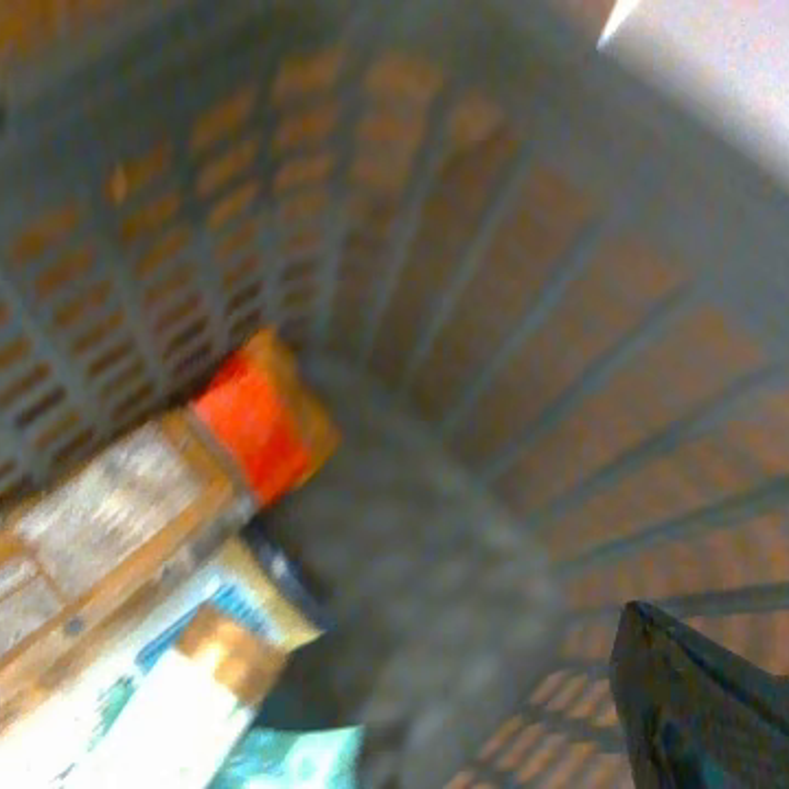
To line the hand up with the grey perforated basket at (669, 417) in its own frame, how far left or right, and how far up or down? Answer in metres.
right: 0.136 m, down: 0.051 m
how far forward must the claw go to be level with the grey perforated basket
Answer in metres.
0.163 m
